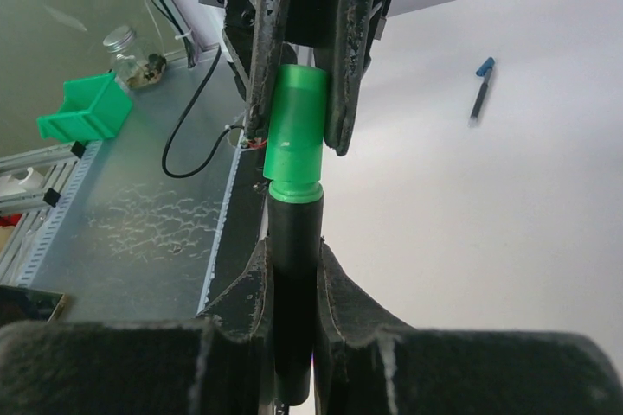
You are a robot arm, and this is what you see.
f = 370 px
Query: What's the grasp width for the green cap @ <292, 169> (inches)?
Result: 0.6
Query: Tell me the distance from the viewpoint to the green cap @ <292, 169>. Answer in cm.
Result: 9.9
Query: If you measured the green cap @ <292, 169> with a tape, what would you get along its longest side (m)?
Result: 0.035
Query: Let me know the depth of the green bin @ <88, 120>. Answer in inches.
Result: 28.6
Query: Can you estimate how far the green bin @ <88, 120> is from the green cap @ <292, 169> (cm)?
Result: 77.0
